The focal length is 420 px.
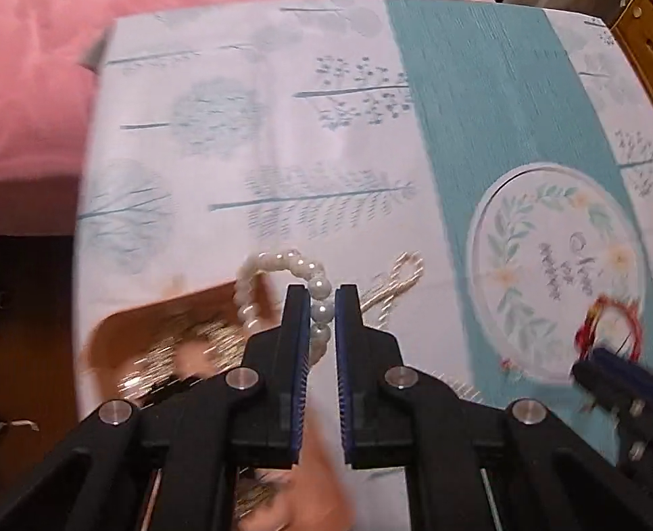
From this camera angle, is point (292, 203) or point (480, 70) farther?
point (480, 70)

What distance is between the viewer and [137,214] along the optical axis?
302 millimetres

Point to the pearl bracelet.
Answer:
(268, 285)

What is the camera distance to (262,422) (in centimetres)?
8.5

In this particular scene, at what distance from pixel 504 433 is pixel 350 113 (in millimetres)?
313

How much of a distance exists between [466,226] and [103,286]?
28.9 cm

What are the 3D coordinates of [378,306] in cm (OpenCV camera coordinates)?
(3.7, 3.1, 30.2)

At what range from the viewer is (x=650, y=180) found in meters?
0.36

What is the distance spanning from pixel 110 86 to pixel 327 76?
0.687 ft

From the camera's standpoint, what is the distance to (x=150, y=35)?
1.142 feet

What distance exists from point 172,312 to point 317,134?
185 mm

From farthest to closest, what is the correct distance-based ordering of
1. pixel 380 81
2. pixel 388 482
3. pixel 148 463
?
1. pixel 380 81
2. pixel 388 482
3. pixel 148 463

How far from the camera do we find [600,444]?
0.933ft

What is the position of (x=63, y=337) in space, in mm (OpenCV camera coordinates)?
(-636, 206, 868)

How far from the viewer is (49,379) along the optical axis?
83.8cm

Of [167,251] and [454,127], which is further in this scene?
[454,127]

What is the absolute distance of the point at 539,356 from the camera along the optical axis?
302 millimetres

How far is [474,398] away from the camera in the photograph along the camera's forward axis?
29.0 centimetres
